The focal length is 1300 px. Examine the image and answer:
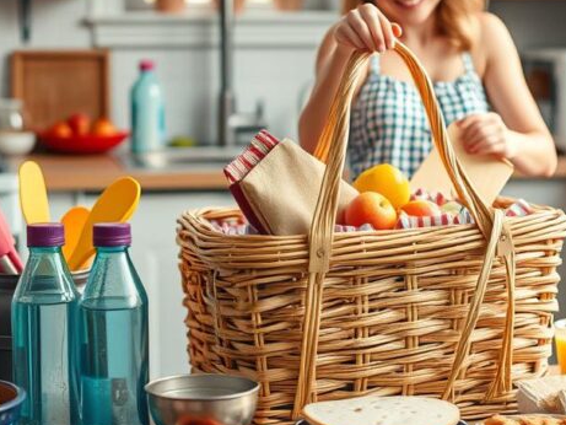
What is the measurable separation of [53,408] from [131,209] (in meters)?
0.27

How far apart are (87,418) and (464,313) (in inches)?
17.5

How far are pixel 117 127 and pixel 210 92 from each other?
0.32 metres

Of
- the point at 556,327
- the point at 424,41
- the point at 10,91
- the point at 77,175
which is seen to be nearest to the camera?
the point at 556,327

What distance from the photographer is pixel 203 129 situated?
429cm

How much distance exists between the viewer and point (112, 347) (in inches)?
55.8

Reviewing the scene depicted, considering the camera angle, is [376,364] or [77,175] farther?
[77,175]

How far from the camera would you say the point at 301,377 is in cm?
147

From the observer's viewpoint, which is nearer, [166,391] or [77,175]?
[166,391]

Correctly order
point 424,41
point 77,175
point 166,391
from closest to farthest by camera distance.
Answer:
1. point 166,391
2. point 424,41
3. point 77,175

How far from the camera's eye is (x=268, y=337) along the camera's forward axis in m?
1.48

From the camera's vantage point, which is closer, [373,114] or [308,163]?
[308,163]

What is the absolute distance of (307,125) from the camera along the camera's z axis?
2.47 meters

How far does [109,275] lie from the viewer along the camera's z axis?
4.63 ft

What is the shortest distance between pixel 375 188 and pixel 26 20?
9.01 ft

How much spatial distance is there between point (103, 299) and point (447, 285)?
40 centimetres

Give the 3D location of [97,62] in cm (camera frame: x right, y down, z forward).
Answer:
(-59, -48, 422)

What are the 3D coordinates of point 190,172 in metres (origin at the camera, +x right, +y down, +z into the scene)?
(-0.25, -0.11, 3.53)

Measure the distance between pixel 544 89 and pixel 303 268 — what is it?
9.16 feet

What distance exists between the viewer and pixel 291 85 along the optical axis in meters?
4.30

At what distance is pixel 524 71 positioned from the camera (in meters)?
4.21

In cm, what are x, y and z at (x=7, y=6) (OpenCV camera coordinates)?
(-87, -65, 419)

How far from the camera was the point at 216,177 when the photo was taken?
3540 mm
